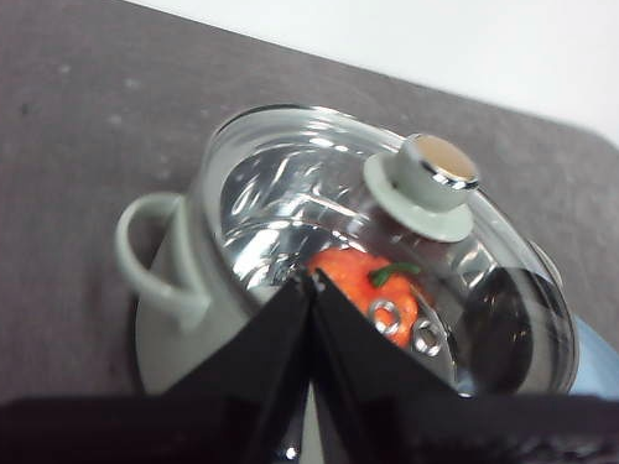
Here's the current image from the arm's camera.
(1) Splitting the image down the middle and listing items per half, on which half's list, left or right, does the steamer at pixel <170, 286> not appear? Answer in JSON.
Solution: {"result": "right"}
(2) Packing a shelf left to right in the order shown in the photo, does the pumpkin at pixel <352, 275> go in after or before the steamer at pixel <170, 286>? Answer in JSON.
Solution: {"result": "after"}
(3) If you slide a sheet of paper up over the printed photo from its bottom edge, which of the steamer at pixel <170, 286> or the lid knob at pixel <430, 180> gets hidden first? Answer in JSON.
Solution: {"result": "the steamer"}
(4) If each object's y is its pixel distance from the top edge of the image, which is farther from zero, the pumpkin at pixel <352, 275> or the lid knob at pixel <430, 180>? Answer in JSON.
Solution: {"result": "the pumpkin"}
